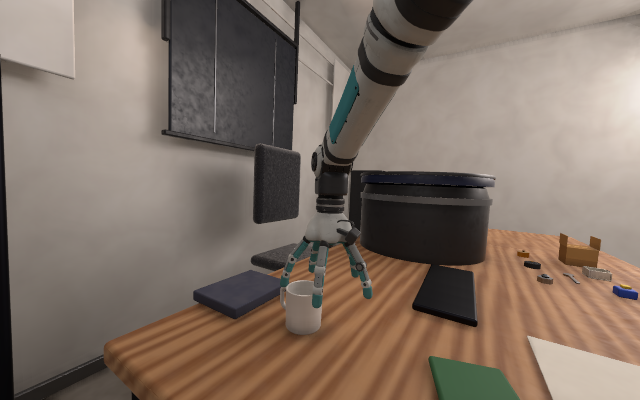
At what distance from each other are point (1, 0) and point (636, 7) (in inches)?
189.76

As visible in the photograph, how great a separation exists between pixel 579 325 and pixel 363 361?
632 millimetres

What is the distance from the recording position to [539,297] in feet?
2.687

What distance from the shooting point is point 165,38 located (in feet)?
4.909

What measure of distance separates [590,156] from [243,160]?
3787 millimetres

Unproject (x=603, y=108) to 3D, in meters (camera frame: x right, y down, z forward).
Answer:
(3.119, -1.007, 2.683)

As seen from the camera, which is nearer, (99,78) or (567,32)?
(99,78)

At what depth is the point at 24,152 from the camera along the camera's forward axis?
1141mm

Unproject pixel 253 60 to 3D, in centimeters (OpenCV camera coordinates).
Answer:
(-57.3, -120.1, 210.0)

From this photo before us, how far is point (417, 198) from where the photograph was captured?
112.4 cm

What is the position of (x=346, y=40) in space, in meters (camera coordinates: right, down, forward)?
(0.349, -2.099, 3.209)

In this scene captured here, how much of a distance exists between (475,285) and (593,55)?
142.14 inches

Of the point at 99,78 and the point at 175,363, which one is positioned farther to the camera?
the point at 99,78

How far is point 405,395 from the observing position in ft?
1.346

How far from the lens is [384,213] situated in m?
1.233

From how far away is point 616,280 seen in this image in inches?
40.03

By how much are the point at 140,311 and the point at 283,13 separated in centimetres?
297.4

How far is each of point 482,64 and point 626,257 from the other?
2.746 m

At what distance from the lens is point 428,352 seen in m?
0.520

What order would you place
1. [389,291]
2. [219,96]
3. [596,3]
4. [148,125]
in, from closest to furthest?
[389,291], [148,125], [219,96], [596,3]

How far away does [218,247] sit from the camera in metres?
2.083

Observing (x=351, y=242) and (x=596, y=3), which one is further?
(x=596, y=3)

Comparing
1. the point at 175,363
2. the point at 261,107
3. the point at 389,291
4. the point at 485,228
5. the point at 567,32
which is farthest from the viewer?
the point at 567,32
